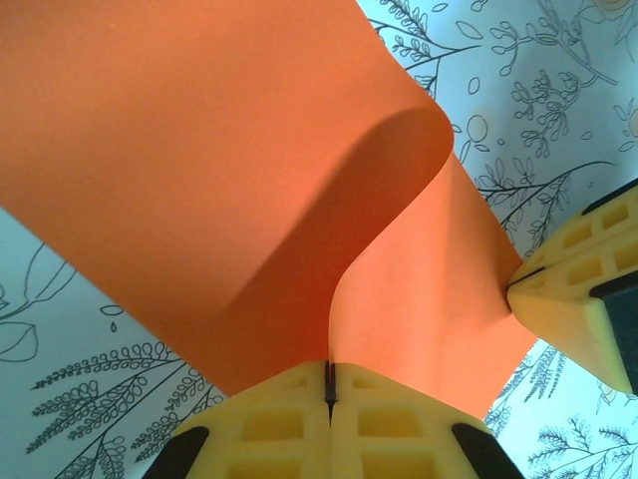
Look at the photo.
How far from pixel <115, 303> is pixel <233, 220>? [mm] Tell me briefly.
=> Best guess: 33 mm.
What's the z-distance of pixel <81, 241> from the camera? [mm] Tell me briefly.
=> That's 84 mm.
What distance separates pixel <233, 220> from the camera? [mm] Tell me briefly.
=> Around 97 mm.
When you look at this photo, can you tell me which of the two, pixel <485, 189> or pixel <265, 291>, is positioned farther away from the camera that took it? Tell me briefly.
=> Pixel <485, 189>, it's more distant.
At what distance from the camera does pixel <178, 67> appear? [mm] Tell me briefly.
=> Estimated at 90 mm.
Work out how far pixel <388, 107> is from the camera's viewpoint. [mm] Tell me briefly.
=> Looks like 113 mm.
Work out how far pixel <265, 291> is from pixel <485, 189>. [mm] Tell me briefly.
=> The distance is about 83 mm.
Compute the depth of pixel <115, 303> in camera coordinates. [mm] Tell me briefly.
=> Pixel <115, 303> sits about 87 mm away.
